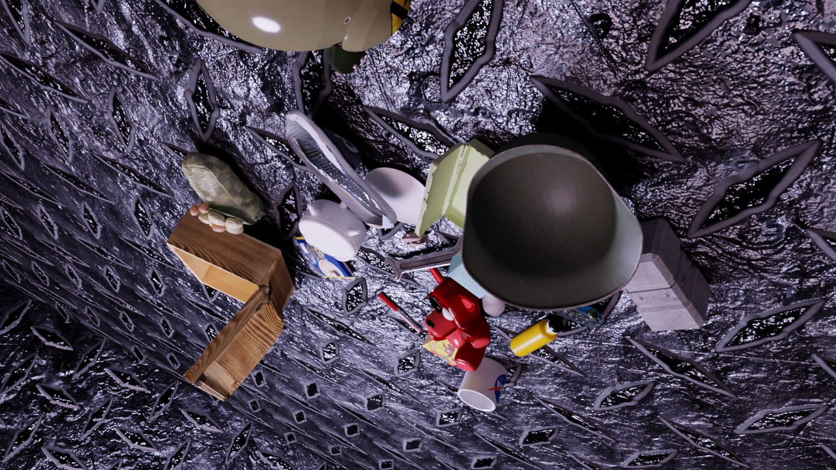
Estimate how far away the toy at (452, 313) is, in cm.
117.7
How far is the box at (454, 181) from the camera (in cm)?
92.8
